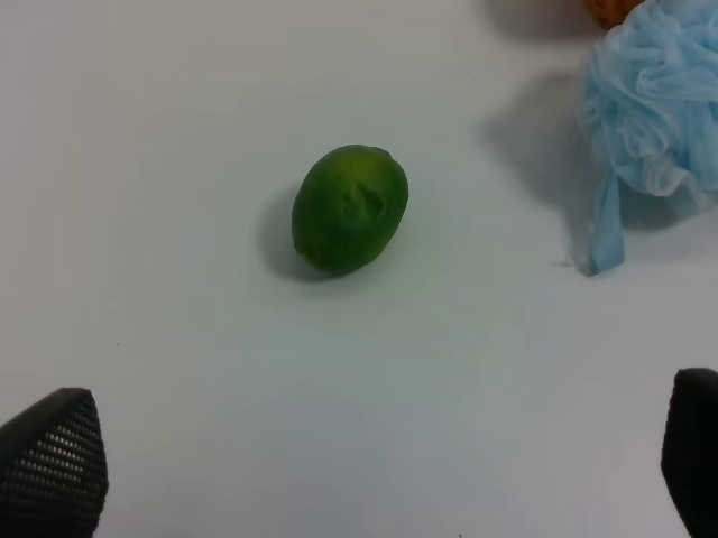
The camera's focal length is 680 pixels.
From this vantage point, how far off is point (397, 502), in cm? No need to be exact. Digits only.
24
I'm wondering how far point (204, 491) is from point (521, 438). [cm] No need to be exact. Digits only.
11
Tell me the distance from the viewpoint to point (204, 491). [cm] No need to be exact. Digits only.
24
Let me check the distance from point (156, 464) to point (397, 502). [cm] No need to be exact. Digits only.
9
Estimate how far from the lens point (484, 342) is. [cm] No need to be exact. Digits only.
25
